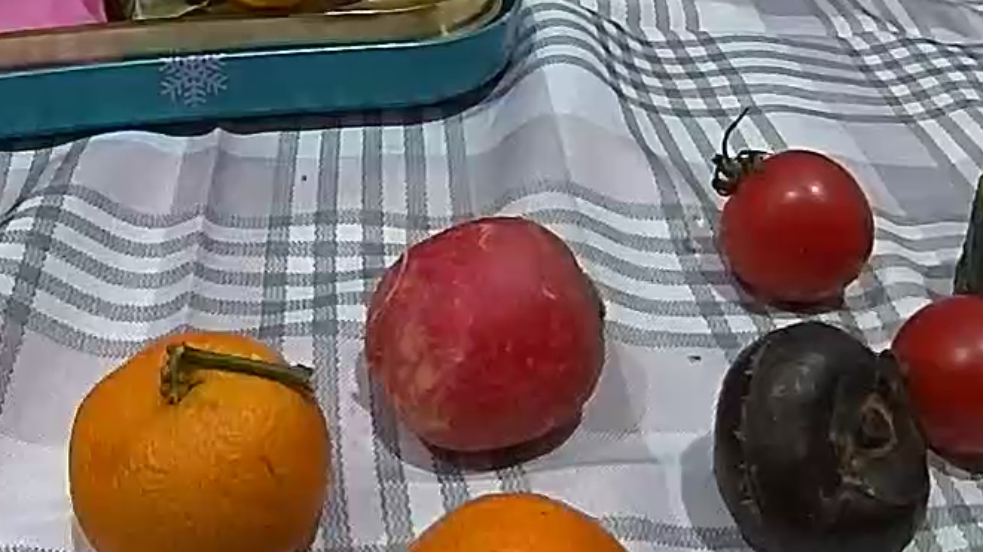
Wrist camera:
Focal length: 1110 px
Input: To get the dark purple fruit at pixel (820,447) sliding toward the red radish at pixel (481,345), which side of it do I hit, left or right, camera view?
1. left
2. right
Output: 2
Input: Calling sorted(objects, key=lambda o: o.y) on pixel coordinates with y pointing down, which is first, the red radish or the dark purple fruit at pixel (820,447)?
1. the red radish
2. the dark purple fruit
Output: 1
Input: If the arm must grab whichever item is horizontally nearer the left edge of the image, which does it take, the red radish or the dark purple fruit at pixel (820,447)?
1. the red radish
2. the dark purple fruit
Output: 1
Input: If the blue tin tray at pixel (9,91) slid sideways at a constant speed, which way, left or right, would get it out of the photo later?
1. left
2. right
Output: 2
